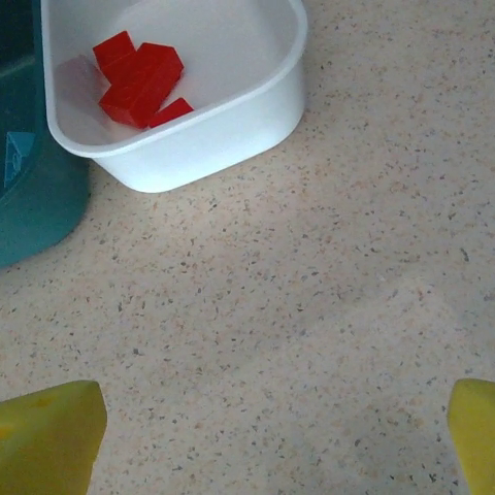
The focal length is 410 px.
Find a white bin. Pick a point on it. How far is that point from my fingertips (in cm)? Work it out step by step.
Where the fingertips would meet: at (275, 401), depth ≈ 9.3 cm
White bin: at (239, 46), depth ≈ 31.9 cm
Forward = object depth − fingertip depth = 31.9 − 9.3 = 22.6 cm
Right of the fingertips ≈ -2.5 cm
Down from the fingertips ≈ -19.7 cm
Total distance = √(forward² + right² + down²) = √(22.6² + (-2.5)² + (-19.7)²) = 30.1 cm
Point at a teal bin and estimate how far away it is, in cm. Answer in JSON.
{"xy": [12, 191], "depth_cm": 22.1}
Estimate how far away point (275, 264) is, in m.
0.237
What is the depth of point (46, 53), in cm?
26.6
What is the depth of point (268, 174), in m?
0.265
